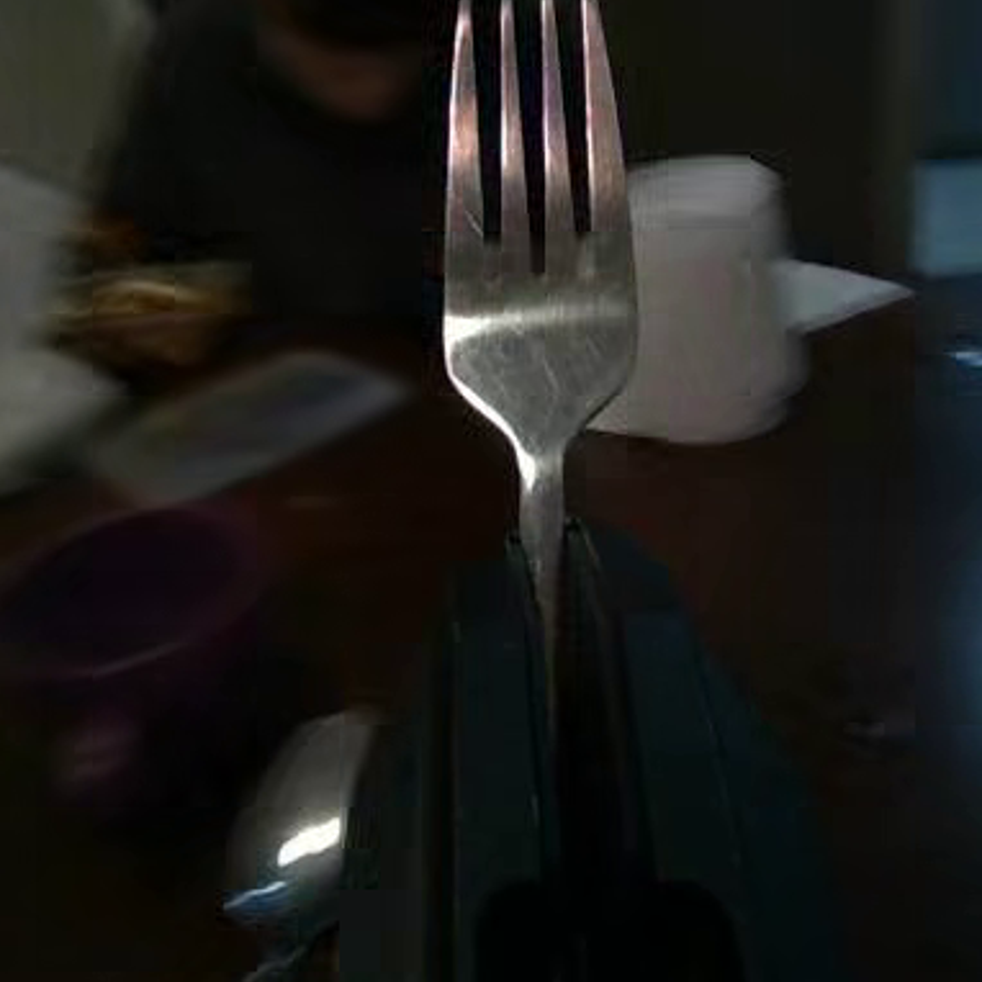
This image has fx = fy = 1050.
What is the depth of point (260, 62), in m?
0.815
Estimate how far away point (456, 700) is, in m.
0.079
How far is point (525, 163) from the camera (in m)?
0.132
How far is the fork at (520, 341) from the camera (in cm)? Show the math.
Physical span ≈ 2.2 cm
Endpoints: (446, 341), (636, 341)
Span in pixels = 636 − 446 = 190 px
Depth = focal length × physical span / span in pixels = 1050 × 2.2 / 190 = 12.2 cm
